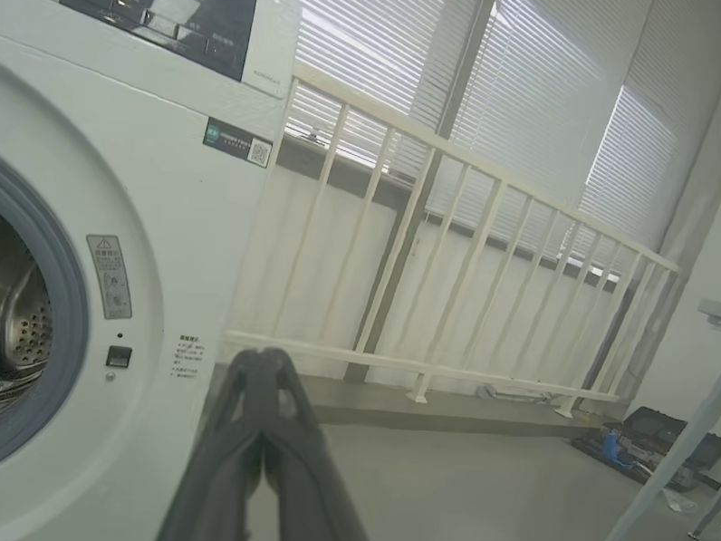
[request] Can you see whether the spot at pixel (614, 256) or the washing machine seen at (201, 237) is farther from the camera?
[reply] The spot at pixel (614, 256)
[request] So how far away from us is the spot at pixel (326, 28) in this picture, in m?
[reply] 1.348 m
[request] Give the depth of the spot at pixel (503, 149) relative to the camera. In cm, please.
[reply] 182.7 cm
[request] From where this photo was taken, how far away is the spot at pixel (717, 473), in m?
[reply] 2.147 m
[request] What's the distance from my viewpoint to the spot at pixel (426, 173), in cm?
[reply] 151.8 cm
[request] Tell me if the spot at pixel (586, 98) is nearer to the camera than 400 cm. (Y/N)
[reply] Y
